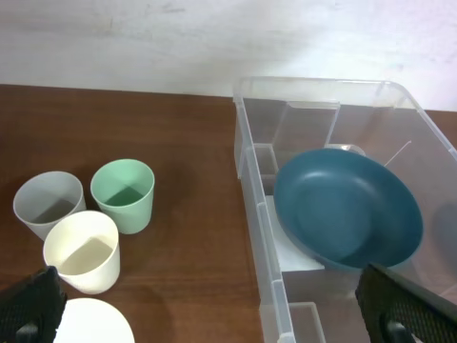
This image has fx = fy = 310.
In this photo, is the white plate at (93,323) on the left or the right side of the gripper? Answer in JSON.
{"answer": "left"}
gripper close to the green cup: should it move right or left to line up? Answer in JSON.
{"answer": "left"}
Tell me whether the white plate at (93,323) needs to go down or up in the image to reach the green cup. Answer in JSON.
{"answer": "up"}
